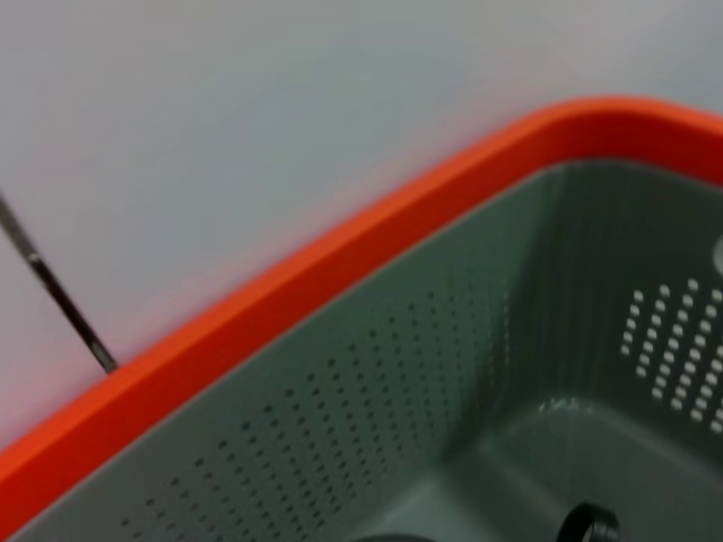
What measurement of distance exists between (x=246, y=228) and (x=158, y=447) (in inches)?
3.11

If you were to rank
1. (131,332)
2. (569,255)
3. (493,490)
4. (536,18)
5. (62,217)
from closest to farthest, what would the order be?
(62,217)
(131,332)
(536,18)
(569,255)
(493,490)

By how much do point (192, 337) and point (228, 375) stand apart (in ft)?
0.08

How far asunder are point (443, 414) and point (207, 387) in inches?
6.07

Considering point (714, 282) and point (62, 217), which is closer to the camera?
point (62, 217)

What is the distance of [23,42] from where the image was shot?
0.16 m

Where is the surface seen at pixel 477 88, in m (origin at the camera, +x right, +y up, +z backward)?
(0.047, 0.071, -0.262)

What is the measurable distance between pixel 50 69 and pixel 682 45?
0.30 meters

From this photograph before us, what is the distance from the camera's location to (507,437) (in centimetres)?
38.6

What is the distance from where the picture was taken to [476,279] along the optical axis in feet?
0.97

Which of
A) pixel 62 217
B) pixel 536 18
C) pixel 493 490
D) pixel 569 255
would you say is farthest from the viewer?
pixel 493 490

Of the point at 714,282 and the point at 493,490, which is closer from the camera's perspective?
the point at 714,282

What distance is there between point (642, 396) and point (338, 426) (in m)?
0.17

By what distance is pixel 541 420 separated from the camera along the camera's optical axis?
38.8 cm

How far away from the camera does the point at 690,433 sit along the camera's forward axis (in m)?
0.35

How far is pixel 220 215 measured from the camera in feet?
0.71

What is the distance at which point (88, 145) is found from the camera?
180mm

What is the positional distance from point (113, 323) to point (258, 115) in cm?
7.8

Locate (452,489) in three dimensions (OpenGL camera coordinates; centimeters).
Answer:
(5.3, -11.4, -36.9)

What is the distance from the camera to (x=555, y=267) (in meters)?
0.32

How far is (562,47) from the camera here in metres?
0.28

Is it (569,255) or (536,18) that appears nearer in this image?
(536,18)

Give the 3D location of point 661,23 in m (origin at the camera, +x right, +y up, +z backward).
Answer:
(0.141, 0.116, -0.318)
